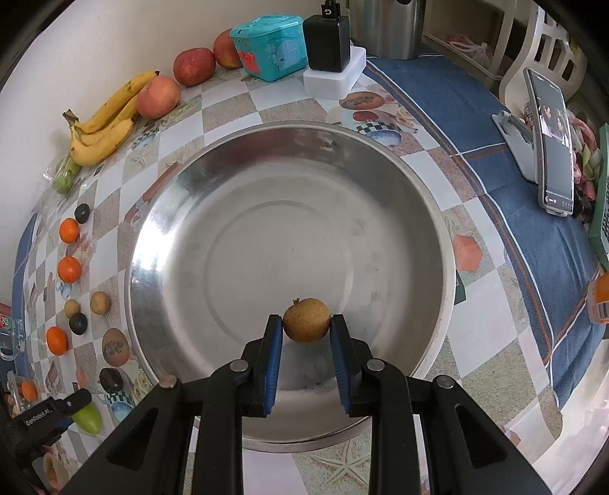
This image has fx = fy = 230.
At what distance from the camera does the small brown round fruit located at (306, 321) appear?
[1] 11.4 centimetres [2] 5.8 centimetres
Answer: [1] 11.4 centimetres
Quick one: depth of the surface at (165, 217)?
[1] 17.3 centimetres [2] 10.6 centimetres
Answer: [1] 17.3 centimetres
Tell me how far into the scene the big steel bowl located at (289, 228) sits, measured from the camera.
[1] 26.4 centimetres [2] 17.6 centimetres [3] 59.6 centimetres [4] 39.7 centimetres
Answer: [2] 17.6 centimetres
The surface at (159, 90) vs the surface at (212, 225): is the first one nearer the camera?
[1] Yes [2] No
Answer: [2] No
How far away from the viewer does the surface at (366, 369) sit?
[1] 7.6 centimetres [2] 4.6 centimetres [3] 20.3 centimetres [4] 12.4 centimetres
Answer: [1] 7.6 centimetres
